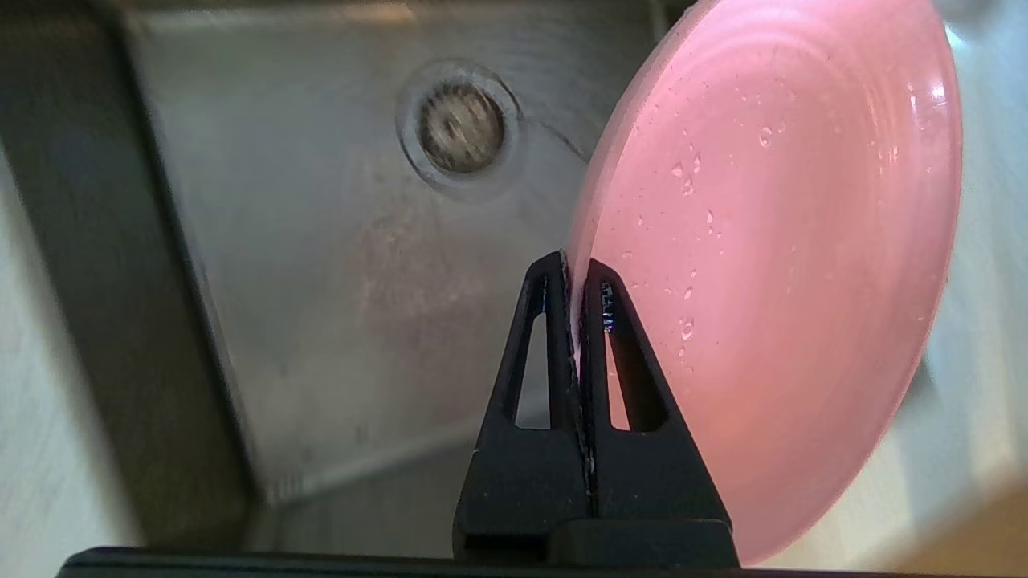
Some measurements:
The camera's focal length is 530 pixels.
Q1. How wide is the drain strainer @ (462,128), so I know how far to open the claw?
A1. 8.3 centimetres

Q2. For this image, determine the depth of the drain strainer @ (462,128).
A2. 48.6 centimetres

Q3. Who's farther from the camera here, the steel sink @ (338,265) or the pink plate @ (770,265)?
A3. the steel sink

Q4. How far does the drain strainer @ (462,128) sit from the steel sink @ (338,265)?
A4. 16.8 centimetres

